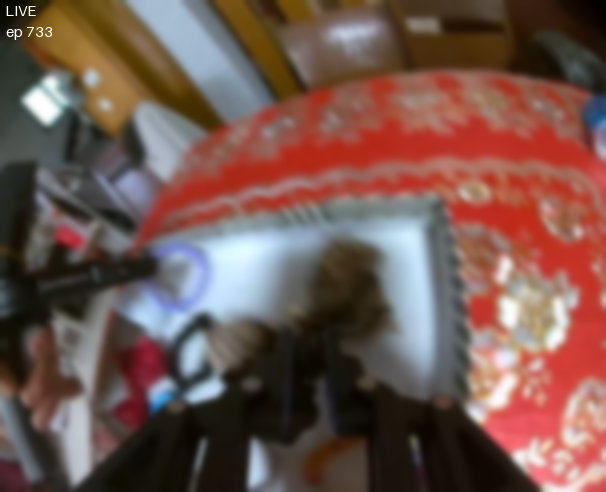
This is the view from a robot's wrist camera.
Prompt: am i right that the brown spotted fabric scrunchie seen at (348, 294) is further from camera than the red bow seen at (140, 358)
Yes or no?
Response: no

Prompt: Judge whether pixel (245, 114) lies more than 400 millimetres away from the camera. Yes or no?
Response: yes

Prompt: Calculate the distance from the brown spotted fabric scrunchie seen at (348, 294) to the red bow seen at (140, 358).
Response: roughly 202 millimetres

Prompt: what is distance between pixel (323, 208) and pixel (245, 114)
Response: roughly 950 millimetres

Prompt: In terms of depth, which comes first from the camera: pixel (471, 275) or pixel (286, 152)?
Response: pixel (471, 275)

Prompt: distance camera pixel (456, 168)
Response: roughly 182 millimetres

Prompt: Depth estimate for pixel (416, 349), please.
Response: roughly 123 millimetres

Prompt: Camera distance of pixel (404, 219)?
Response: roughly 157 millimetres

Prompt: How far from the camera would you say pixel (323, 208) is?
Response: roughly 165 millimetres

